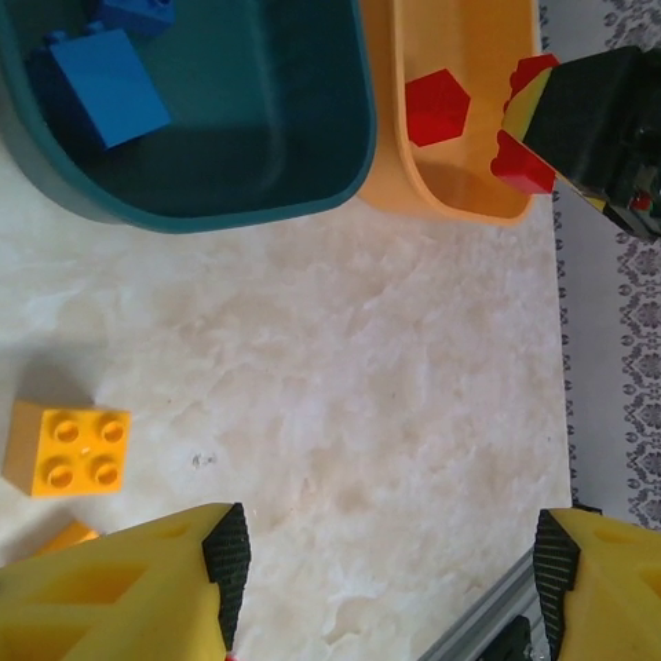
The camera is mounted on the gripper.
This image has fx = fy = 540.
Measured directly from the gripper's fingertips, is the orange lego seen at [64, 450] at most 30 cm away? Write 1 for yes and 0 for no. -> 1
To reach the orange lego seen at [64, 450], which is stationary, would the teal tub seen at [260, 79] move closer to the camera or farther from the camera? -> closer
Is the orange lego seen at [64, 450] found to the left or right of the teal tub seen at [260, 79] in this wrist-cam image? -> left
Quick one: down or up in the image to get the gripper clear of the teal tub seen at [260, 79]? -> down
